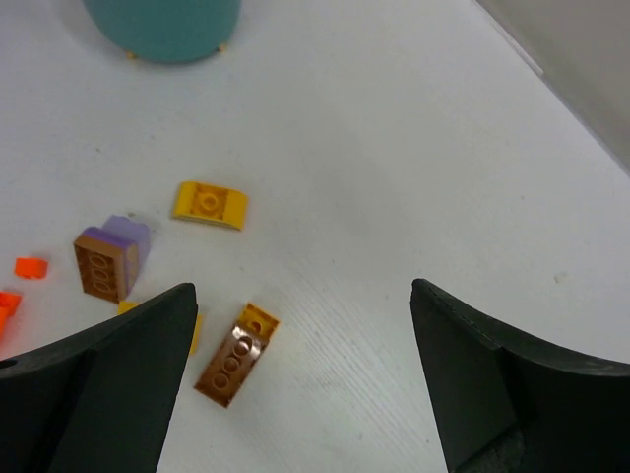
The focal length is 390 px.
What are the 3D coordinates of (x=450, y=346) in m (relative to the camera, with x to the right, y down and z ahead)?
(0.036, 0.029, 0.104)

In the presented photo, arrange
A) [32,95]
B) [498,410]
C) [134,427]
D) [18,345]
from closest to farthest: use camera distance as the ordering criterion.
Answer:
[498,410] → [134,427] → [18,345] → [32,95]

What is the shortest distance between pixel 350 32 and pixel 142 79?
0.235 metres

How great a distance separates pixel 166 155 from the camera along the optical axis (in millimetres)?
362

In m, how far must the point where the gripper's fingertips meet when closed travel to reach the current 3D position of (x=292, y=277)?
0.205

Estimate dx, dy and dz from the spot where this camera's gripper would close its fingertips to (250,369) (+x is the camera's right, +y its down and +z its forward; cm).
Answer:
(-4.6, 8.0, 14.9)

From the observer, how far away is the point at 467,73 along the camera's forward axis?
0.462 metres

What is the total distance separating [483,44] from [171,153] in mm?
397

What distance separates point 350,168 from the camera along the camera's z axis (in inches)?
15.56

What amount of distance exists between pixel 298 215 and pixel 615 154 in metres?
0.413

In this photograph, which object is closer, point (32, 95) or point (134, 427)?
point (134, 427)

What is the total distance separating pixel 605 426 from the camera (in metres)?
0.053

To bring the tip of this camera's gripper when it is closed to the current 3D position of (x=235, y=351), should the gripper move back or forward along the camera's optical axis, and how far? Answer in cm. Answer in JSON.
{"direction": "forward", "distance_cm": 15.2}

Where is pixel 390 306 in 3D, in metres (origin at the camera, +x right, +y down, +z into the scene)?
(0.068, 0.063, 0.363)

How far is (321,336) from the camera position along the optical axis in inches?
13.51

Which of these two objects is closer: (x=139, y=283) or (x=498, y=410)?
(x=498, y=410)

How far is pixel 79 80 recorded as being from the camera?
366mm

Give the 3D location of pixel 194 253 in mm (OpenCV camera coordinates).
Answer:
(-108, 13, 342)

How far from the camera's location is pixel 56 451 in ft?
0.228

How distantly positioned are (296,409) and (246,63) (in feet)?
1.120

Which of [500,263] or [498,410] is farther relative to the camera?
[500,263]

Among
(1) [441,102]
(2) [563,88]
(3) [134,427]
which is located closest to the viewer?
(3) [134,427]

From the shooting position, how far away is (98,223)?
334mm

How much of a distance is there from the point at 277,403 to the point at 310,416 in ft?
0.099

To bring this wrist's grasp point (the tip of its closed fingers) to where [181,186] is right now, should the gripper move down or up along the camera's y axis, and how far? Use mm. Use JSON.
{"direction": "up", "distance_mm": 65}

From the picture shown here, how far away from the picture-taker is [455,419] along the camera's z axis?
0.336 feet

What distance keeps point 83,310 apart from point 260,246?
0.502 ft
